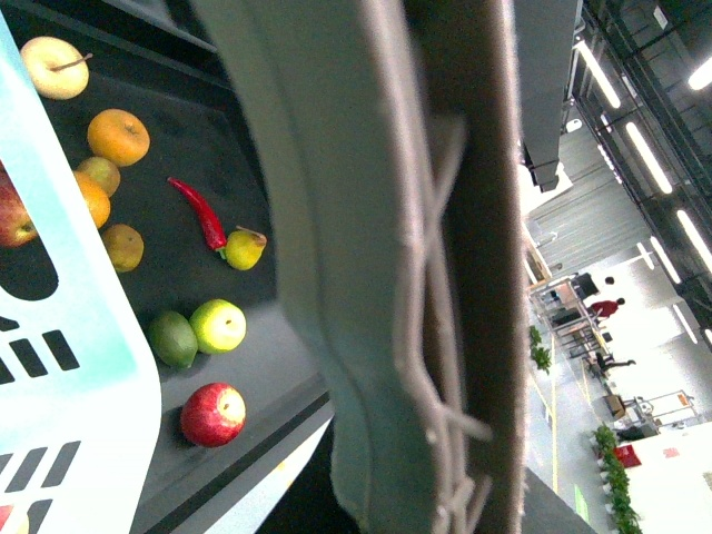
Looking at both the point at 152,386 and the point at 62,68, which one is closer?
the point at 152,386

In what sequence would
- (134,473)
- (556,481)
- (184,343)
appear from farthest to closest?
(184,343) > (134,473) > (556,481)

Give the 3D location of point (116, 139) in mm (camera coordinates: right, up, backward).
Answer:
(-325, 180, -600)

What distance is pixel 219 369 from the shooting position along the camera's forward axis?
2.047 feet

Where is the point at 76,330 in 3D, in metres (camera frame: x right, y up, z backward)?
(-0.130, -0.028, -0.205)

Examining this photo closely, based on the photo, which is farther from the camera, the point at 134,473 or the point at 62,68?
the point at 62,68

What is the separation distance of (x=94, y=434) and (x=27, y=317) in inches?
2.50

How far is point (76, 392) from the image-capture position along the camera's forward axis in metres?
0.22

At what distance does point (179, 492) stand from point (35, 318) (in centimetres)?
37.4

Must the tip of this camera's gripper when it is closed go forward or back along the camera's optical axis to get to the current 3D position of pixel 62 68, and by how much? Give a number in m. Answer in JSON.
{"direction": "forward", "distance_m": 0.471}

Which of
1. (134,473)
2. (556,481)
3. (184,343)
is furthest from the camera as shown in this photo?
(184,343)

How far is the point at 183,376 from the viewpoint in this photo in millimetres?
572

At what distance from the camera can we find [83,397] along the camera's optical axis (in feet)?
0.71

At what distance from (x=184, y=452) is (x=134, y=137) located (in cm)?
42.7

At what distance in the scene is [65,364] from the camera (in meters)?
0.21

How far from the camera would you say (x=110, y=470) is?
20.2cm

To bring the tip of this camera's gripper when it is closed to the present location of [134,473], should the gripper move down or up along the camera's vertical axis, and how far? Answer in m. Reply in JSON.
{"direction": "down", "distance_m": 0.071}

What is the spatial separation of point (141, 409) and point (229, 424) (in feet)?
1.06

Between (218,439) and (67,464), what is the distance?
326 mm

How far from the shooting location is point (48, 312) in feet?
0.66

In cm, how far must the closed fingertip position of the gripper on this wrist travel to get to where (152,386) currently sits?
16.9

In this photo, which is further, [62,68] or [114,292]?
[62,68]

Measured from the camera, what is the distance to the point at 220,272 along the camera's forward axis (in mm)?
716

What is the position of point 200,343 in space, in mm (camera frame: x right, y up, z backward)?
(-202, -94, -582)

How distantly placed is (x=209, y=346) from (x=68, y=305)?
39.6 centimetres

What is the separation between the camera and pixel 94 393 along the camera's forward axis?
0.22m

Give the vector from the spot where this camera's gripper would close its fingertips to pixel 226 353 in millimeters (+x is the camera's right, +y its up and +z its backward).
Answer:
(-196, -97, -545)
